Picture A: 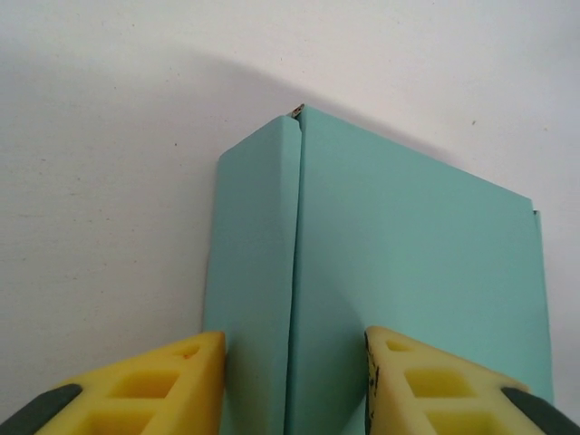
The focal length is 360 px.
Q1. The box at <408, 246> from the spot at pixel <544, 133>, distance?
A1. ~28.6 centimeters

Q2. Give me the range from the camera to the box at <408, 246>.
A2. ~11.0 centimeters

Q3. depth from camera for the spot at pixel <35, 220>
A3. ~8.9 centimeters

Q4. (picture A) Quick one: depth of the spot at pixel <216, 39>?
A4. ~12.6 centimeters

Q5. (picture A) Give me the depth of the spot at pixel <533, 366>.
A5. ~14.6 centimeters

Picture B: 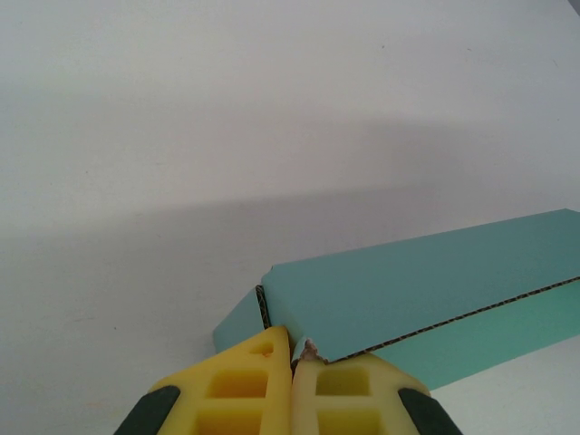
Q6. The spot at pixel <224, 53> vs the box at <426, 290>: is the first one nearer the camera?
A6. no

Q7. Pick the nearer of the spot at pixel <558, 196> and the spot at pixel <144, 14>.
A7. the spot at pixel <144, 14>

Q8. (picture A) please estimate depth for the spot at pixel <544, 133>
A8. ~30.9 centimeters

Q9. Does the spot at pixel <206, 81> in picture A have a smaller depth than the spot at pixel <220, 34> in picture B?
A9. yes

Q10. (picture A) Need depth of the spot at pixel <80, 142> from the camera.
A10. ~9.7 centimeters

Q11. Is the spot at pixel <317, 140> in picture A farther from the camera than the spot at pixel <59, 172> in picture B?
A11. no

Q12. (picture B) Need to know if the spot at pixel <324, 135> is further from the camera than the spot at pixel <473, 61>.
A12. no

